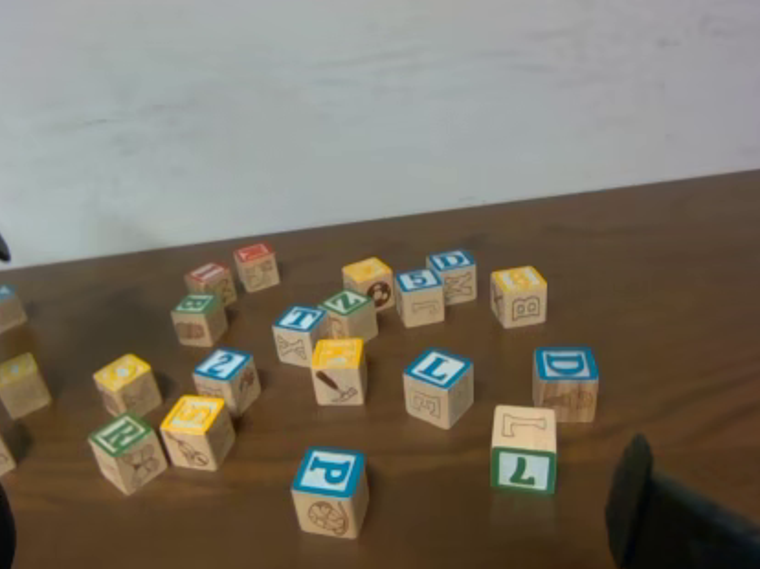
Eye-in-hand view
the way the green-faced cube seen at <125, 445> has to move sideways to be horizontally centred in the shot: right.
For the yellow-topped cube seen at <195, 426> to line up with the gripper, a person would need to move it in this view to the right.
